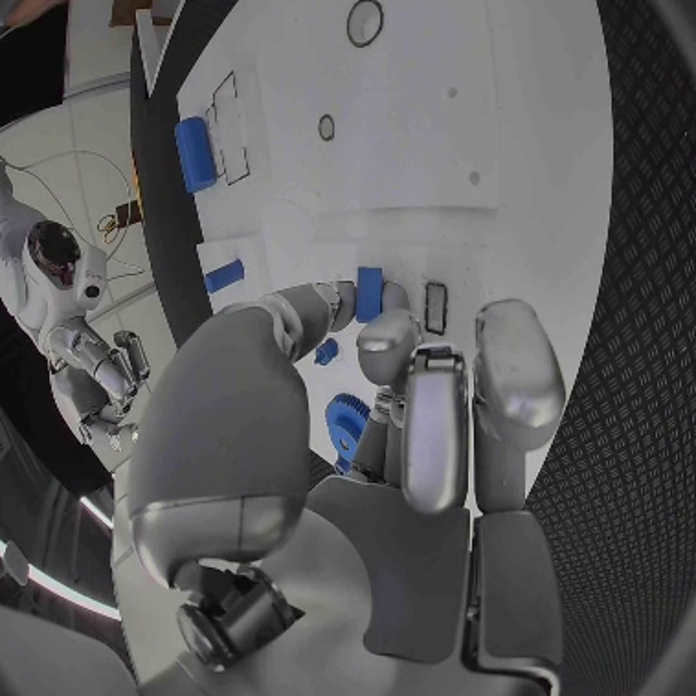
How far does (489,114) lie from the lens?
0.070 m

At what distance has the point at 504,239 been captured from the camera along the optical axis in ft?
0.302

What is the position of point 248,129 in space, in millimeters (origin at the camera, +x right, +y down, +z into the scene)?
(-68, -121, 135)

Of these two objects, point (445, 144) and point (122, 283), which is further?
point (122, 283)

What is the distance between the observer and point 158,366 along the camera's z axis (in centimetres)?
140.4

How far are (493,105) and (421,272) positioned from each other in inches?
2.78

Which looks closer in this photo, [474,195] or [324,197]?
[474,195]

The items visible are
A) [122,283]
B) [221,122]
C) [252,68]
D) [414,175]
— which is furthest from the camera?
[122,283]

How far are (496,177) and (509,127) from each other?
0.064ft

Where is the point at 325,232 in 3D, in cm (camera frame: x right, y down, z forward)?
(-1.4, -6.0, 15.2)

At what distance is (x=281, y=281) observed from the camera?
199mm

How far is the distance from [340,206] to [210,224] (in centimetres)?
20.8

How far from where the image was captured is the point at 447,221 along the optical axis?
0.343 ft

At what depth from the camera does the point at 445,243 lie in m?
0.109

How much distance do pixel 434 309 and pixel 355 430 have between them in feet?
0.362

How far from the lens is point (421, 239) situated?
0.116m

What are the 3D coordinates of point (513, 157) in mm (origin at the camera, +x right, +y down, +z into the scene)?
(69, -62, 76)

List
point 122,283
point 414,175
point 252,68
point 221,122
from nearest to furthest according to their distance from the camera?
1. point 414,175
2. point 252,68
3. point 221,122
4. point 122,283

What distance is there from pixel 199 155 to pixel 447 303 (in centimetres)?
23.9

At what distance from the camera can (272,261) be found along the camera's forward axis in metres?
0.198

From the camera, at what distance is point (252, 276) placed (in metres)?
0.208

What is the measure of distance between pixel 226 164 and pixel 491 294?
200 mm
